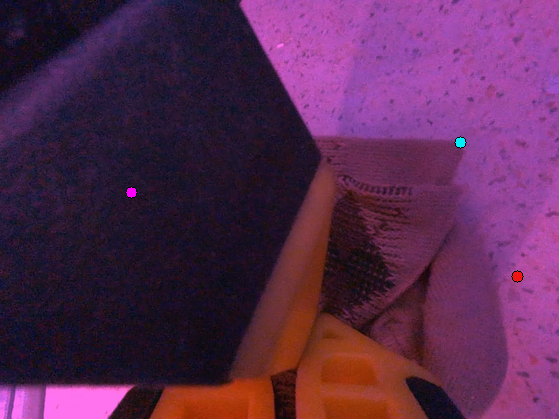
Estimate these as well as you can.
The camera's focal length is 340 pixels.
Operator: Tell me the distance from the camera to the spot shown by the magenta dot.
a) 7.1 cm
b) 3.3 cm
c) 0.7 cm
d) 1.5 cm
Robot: b) 3.3 cm
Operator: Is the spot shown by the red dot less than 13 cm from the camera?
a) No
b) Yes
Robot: b) Yes
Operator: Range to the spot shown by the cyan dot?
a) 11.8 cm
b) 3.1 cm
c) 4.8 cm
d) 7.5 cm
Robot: a) 11.8 cm
